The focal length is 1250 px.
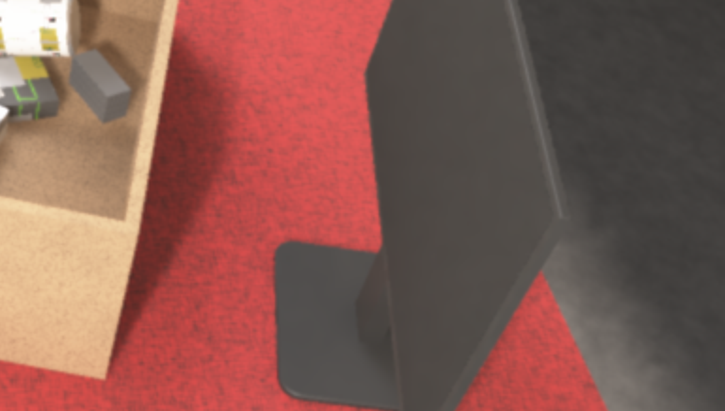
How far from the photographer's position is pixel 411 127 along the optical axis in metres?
1.257

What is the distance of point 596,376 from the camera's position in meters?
2.696

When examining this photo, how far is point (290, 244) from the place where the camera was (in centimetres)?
143.3

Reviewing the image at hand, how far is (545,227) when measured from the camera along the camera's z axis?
899mm

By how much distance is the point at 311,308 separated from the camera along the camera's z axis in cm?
137.5

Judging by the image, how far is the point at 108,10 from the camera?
1638mm

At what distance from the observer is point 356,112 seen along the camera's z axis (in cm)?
164.4

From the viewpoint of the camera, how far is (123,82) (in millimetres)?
1486
